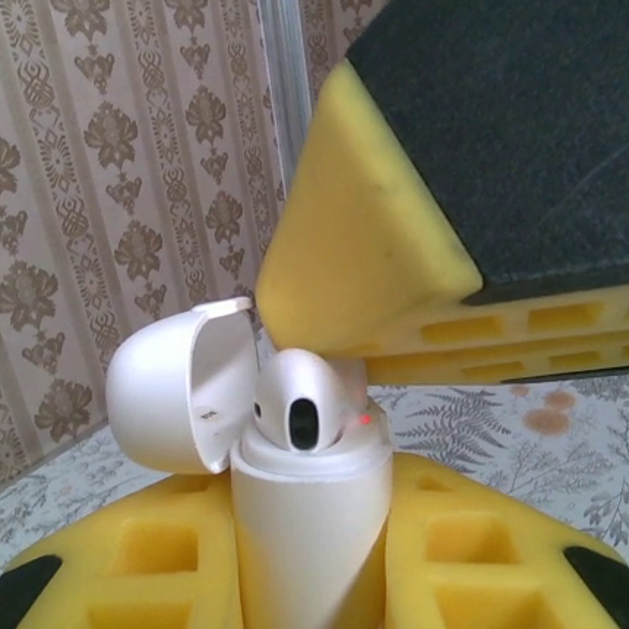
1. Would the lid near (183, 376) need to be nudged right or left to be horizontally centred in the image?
right
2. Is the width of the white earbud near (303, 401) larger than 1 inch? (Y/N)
N.
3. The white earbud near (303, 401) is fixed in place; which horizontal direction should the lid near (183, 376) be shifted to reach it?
right
